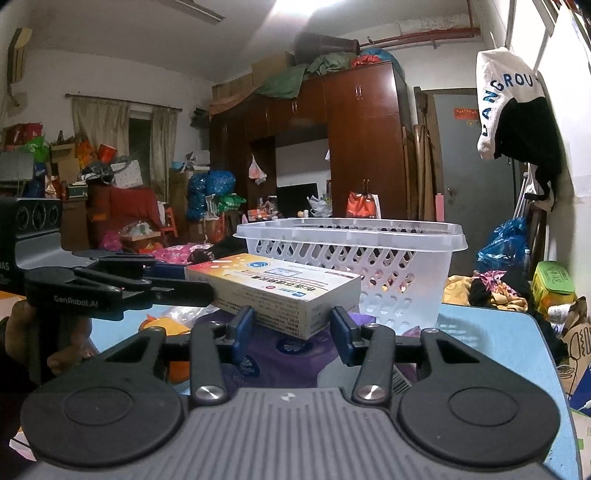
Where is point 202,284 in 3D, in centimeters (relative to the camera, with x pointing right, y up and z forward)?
(-6.3, -2.5, 18.4)

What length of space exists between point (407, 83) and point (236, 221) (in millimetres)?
2653

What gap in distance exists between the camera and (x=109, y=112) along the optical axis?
2725 mm

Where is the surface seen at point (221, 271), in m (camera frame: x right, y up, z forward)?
(-0.050, -0.016, 0.188)

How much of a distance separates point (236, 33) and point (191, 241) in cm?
286.2

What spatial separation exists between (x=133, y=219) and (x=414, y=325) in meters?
3.21

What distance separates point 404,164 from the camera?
226.4 cm

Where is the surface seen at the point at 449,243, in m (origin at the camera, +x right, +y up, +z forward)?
(0.146, 0.004, 0.229)

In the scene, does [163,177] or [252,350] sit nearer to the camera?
[252,350]

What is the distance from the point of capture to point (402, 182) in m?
2.30

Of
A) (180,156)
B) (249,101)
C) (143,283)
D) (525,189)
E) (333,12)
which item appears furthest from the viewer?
(180,156)

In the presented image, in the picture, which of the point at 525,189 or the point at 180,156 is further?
the point at 180,156

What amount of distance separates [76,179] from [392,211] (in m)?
3.27

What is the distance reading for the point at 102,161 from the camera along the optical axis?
2.52 metres

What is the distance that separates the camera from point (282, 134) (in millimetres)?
3048

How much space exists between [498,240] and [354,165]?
1.57 m

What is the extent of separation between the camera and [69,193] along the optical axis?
6.993 ft

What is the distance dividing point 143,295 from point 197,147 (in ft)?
13.89

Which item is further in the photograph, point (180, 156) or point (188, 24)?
point (180, 156)

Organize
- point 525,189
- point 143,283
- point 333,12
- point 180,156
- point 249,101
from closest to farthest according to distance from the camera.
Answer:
point 143,283, point 525,189, point 333,12, point 249,101, point 180,156

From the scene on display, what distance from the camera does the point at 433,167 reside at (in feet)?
8.07

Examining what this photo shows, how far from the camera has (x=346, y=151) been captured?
2572mm

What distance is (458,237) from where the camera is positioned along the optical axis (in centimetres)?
23.3
